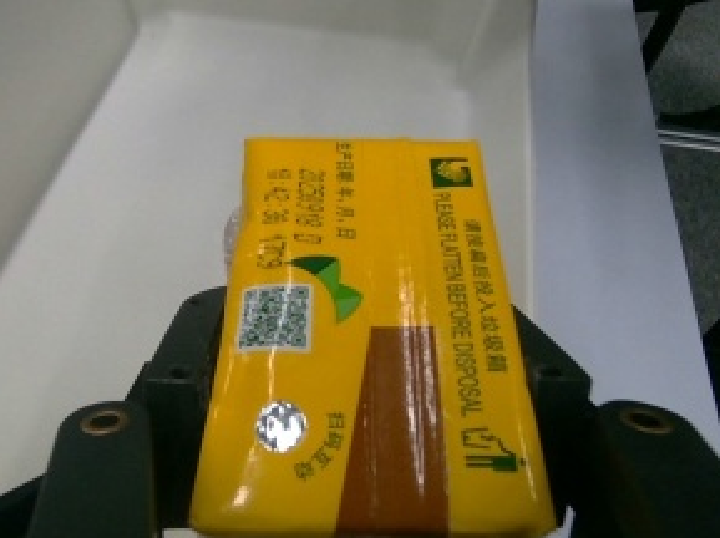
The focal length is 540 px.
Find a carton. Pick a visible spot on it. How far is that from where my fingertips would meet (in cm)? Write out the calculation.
Where the fingertips would meet: pixel (336, 329), depth ≈ 11.2 cm
Carton: pixel (369, 362), depth ≈ 6.3 cm
Forward = object depth - fingertip depth = 6.3 - 11.2 = -4.9 cm
Right of the fingertips ≈ -0.1 cm
Down from the fingertips ≈ 0.1 cm
Straight-line distance = √(forward² + right² + down²) = √((-4.9)² + (-0.1)² + 0.1²) = 4.9 cm
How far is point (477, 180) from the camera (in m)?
0.078
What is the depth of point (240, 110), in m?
0.249
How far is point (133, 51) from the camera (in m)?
0.271
